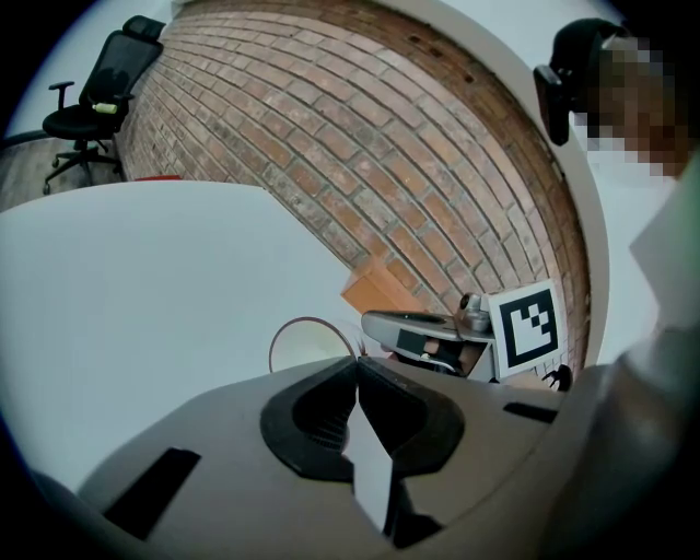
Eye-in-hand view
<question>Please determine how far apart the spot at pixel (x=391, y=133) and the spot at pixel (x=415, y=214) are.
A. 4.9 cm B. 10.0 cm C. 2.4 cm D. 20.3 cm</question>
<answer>D</answer>
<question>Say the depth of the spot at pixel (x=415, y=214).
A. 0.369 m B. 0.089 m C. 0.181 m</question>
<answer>A</answer>
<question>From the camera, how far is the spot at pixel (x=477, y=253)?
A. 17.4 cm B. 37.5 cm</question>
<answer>B</answer>
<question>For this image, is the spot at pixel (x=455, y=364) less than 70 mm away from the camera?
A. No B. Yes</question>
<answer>A</answer>
